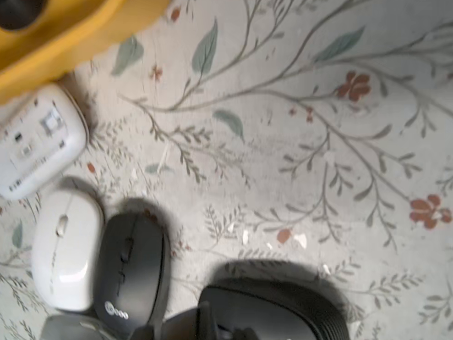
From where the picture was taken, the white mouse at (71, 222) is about 0.247 m away.
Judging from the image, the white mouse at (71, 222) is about 0.095 m long.
